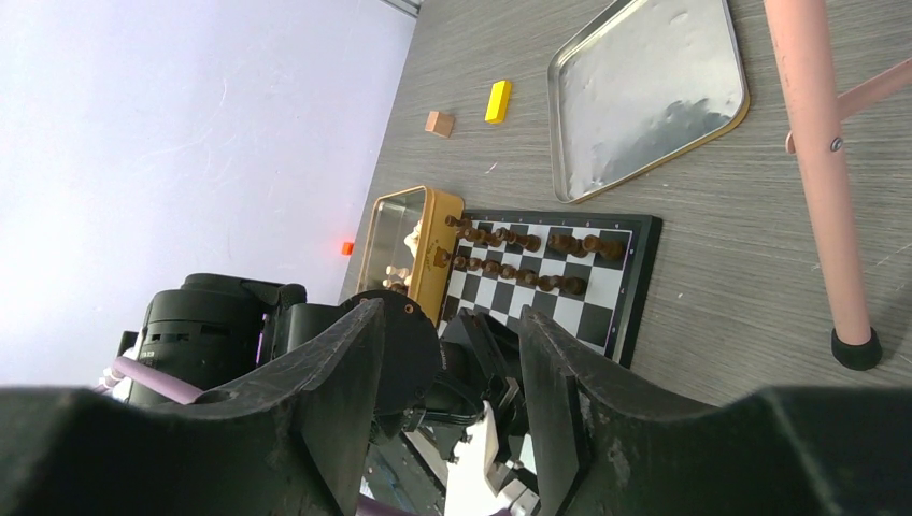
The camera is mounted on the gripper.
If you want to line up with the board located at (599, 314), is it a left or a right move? right
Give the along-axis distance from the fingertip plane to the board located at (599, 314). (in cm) 12.6
